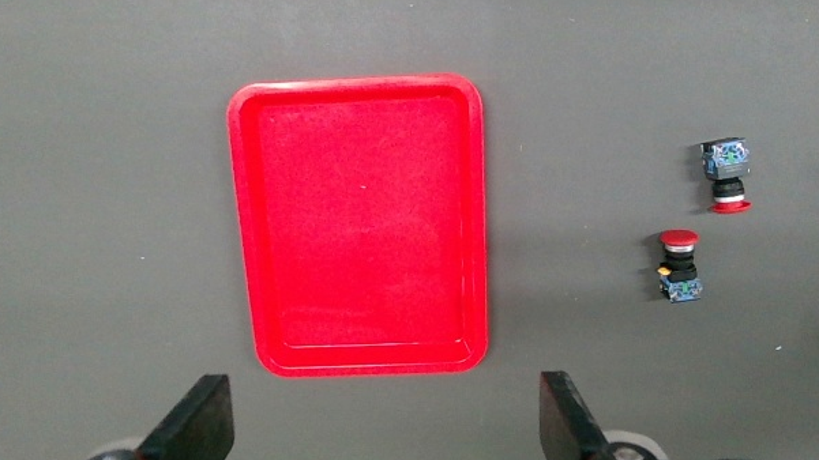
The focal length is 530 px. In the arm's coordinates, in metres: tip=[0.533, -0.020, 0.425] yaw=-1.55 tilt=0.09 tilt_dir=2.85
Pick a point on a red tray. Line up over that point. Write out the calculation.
Red tray: pixel (357, 169)
Going straight down, the gripper lands at: (423, 195)
Gap right in the picture ≈ -0.071 m
Gap up in the picture ≈ 0.031 m
Picture right, in the arm's axes = (cos(yaw), sin(yaw)) = (cos(-1.55), sin(-1.55)) = (0.021, -1.000)
Picture up, in the arm's axes = (-sin(yaw), cos(yaw)) = (1.000, 0.021)
Move = gap right · picture right + gap up · picture up = -0.071 · (0.021, -1.000) + 0.031 · (1.000, 0.021) = (0.030, 0.072) m
New position = tip + move = (0.533, -0.020) + (0.030, 0.072) = (0.563, 0.052) m
Distance to move = √(0.030² + 0.072²) = 0.078 m
Lined up before moving (within 0.02 m)? 0.078 ≥ 0.02, so no
